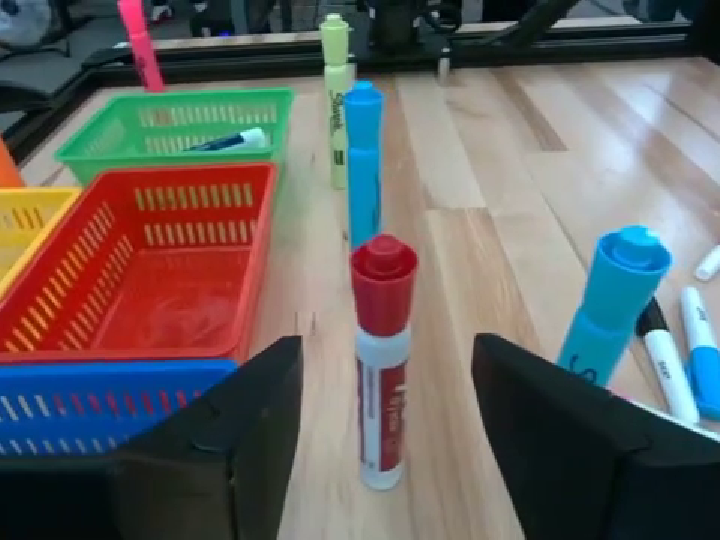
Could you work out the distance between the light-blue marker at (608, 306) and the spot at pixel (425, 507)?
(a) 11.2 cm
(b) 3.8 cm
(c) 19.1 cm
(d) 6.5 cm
a
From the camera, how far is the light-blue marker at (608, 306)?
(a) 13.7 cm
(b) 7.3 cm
a
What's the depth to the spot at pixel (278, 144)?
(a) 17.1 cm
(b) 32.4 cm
b
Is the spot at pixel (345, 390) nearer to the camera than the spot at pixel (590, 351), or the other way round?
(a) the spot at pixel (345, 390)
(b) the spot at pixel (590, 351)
b
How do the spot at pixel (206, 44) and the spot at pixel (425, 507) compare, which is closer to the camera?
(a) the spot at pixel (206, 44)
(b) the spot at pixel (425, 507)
b
